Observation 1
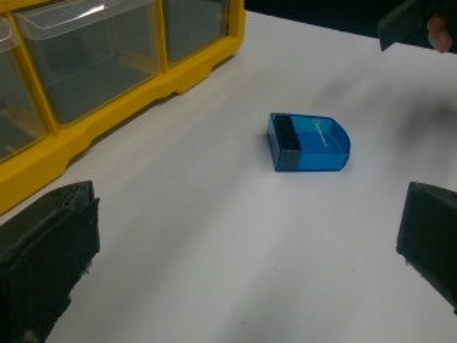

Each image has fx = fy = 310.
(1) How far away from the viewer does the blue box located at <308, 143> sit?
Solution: It's 233 mm away.
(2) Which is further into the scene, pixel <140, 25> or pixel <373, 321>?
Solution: Pixel <140, 25>, by depth.
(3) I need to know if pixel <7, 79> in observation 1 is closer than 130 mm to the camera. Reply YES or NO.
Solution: NO
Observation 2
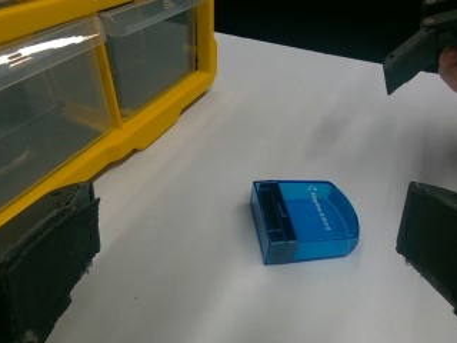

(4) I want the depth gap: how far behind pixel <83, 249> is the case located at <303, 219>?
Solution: Approximately 100 mm.
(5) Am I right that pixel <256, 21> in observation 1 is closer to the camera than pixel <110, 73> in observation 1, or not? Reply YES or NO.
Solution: NO
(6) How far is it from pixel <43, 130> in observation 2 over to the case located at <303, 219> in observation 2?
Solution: Just about 161 mm.
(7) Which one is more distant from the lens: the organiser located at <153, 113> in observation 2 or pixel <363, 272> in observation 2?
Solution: The organiser located at <153, 113> in observation 2 is the more distant one.
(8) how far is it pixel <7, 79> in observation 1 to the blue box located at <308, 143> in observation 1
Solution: Somewhere around 200 mm.
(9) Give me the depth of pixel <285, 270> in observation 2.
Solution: Maybe 180 mm.
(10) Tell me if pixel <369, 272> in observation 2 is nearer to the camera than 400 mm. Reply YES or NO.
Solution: YES
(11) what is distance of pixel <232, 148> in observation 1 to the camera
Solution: 257 mm or so.
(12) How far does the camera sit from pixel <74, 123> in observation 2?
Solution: It's 198 mm away.
